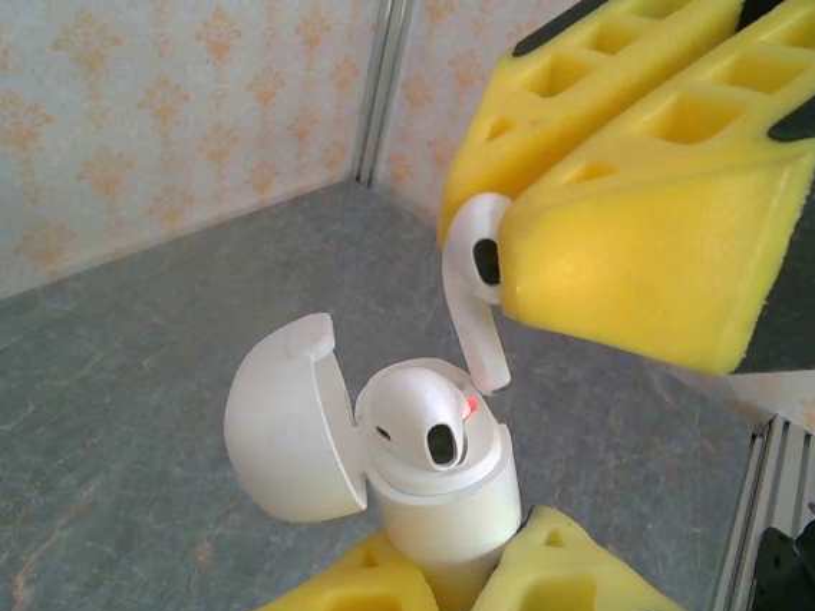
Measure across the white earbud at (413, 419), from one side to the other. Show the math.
Physical span ≈ 1.2 cm
Opposite edges: (396, 455), (437, 373)
Span in the image = sqrt((437 - 396)^2 + (455 - 373)^2) = 92 px
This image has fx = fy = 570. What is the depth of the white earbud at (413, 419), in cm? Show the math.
Depth = focal length * physical span / span in the image = 570 * 1.2 / 92 = 7.4 cm
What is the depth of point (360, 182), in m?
0.94
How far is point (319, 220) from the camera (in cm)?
80.2
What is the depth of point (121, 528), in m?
0.42
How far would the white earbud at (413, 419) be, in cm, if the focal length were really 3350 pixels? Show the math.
Depth = focal length * physical span / span in the image = 3350 * 1.2 / 92 = 43.7 cm
